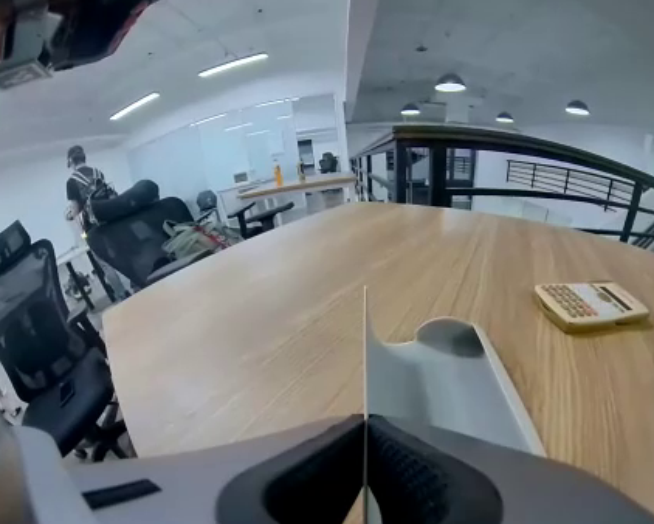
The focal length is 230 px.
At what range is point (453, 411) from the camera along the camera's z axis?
115 mm

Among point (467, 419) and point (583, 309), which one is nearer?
point (467, 419)

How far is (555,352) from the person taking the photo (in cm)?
13.2

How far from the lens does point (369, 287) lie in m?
0.289

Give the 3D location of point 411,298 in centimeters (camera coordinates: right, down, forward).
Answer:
(9.6, 4.0, 25.1)

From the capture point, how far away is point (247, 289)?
34.0cm

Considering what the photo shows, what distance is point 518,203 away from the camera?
598.1 centimetres

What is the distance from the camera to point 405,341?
0.189 m

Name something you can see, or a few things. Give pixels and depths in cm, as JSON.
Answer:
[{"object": "case", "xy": [447, 389], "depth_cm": 12.7}]

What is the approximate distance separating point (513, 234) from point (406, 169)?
535 millimetres

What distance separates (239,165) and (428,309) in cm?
537.0

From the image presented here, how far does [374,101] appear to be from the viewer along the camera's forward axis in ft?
18.531

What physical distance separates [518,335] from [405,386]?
0.426 feet

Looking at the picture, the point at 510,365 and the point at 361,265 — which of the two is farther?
the point at 361,265

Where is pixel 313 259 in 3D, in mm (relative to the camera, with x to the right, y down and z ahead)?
(-23, -4, 404)

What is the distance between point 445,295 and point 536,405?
0.156 meters

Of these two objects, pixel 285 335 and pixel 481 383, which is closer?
pixel 481 383

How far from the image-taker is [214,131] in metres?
4.601
